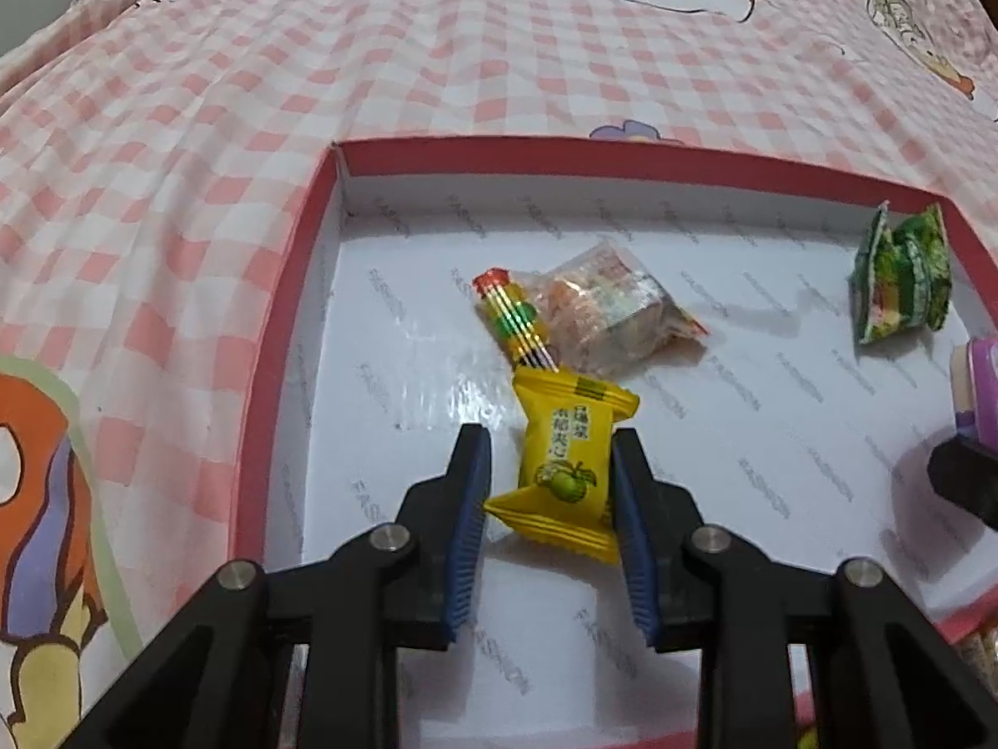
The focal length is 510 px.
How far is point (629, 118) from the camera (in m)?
0.246
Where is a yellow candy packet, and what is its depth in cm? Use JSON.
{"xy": [562, 498], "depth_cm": 10.0}
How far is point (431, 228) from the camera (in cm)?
17.0
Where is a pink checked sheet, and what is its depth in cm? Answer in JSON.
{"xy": [107, 238], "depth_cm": 14.9}
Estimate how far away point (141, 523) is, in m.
0.087
